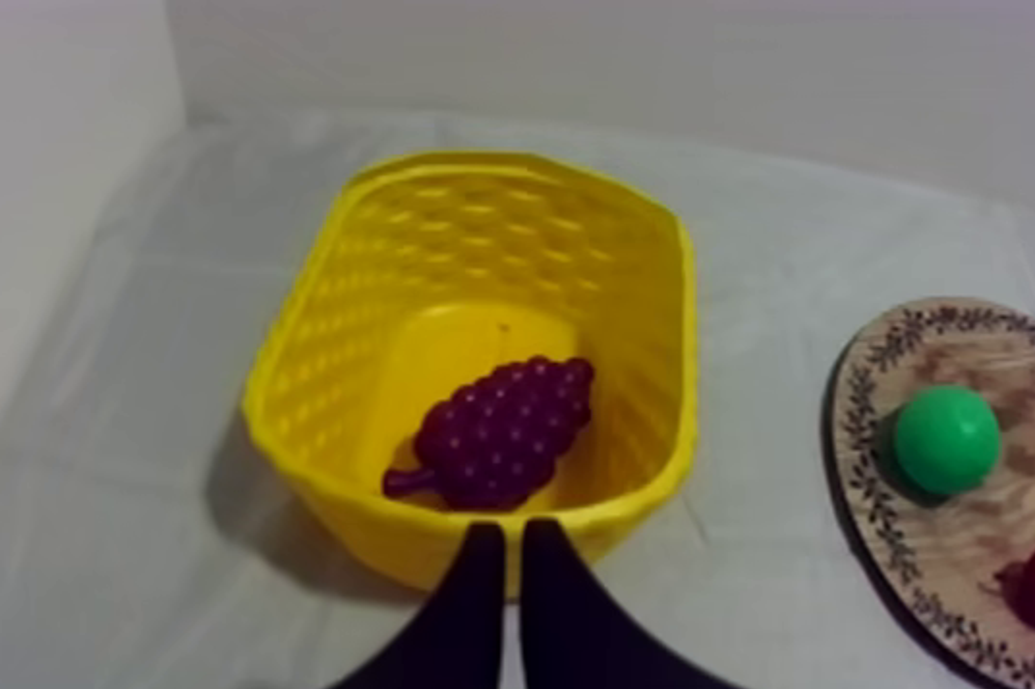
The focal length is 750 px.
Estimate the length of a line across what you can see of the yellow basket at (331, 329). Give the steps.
Physical size ≈ 19.2 cm
Edges: (250, 371), (696, 371)
Apparent size = 696 − 250 = 446 px
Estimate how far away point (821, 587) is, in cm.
36.3
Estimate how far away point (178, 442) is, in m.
0.414
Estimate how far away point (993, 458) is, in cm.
35.6
